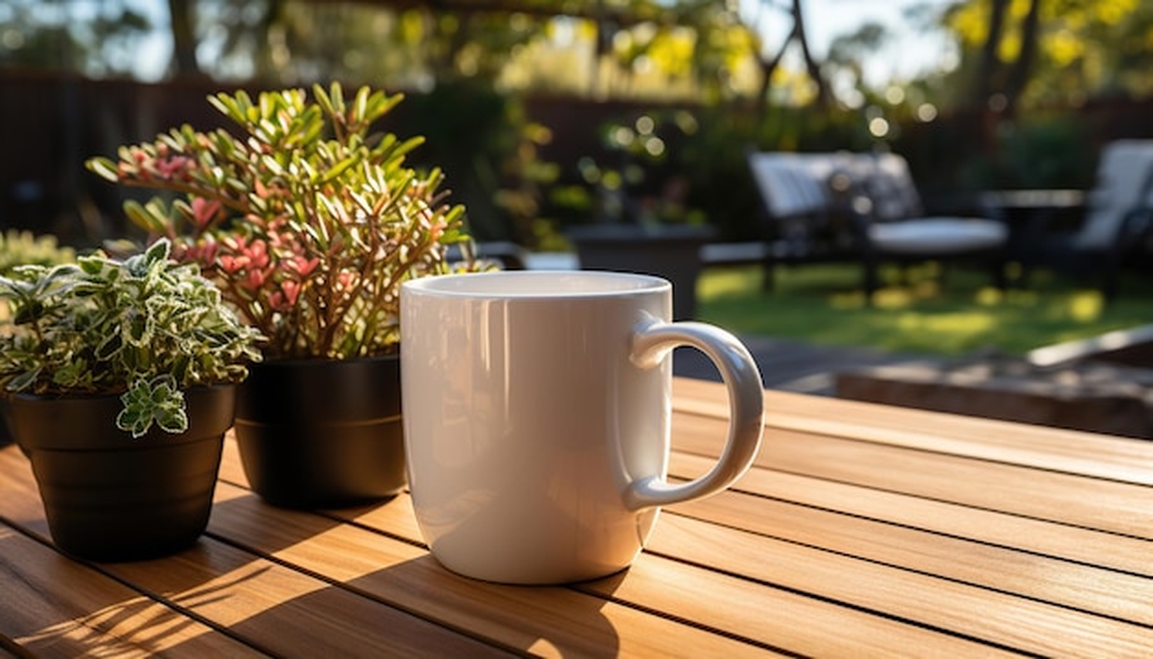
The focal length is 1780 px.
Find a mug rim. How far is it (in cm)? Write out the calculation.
Location: (560, 277)
Endpoints: (400, 286), (671, 284)
Size in the image = √((671 - 400)² + (286 - 284)²) = 271 px
Real size ≈ 9.8 cm
Distance = focal length × real size / size in the image = 1780 × 9.8 / 271 = 64.4 cm
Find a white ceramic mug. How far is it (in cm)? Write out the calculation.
Location: (553, 418)
Endpoints: (409, 455), (756, 367)
Size in the image = √((756 - 409)² + (455 - 367)²) = 358 px
Real size ≈ 11.8 cm
Distance = focal length × real size / size in the image = 1780 × 11.8 / 358 = 58.7 cm
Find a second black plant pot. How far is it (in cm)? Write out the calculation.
Location: (122, 472)
Endpoints: (32, 462), (214, 483)
Size in the image = √((214 - 32)² + (483 - 462)²) = 183 px
Real size ≈ 6.4 cm
Distance = focal length × real size / size in the image = 1780 × 6.4 / 183 = 62.3 cm
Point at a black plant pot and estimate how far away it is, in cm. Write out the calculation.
Location: (323, 431)
Endpoints: (236, 429), (402, 433)
Size in the image = √((402 - 236)² + (433 - 429)²) = 166 px
Real size ≈ 6.3 cm
Distance = focal length × real size / size in the image = 1780 × 6.3 / 166 = 67.6 cm
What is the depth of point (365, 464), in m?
0.68
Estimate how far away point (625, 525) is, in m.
0.60
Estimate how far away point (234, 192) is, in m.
0.71
